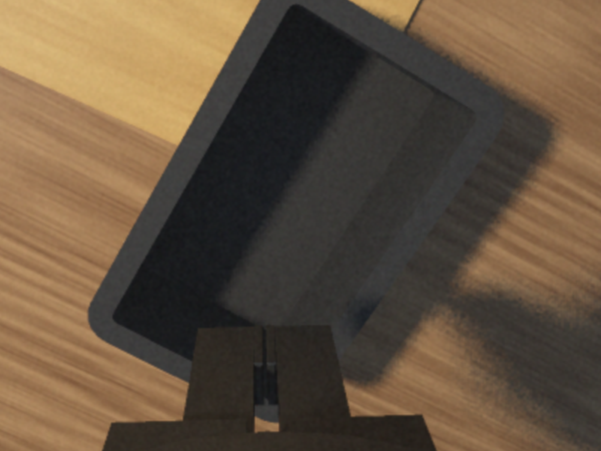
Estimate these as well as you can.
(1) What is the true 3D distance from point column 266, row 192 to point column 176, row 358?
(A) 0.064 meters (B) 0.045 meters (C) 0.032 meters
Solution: A
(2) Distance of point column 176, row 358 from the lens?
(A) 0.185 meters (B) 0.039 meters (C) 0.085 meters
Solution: A
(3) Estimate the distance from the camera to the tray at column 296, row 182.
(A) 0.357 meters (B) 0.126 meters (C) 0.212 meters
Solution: C
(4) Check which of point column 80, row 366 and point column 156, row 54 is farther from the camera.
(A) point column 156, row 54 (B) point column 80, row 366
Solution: B
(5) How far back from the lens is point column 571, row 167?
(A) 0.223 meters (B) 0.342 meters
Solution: A
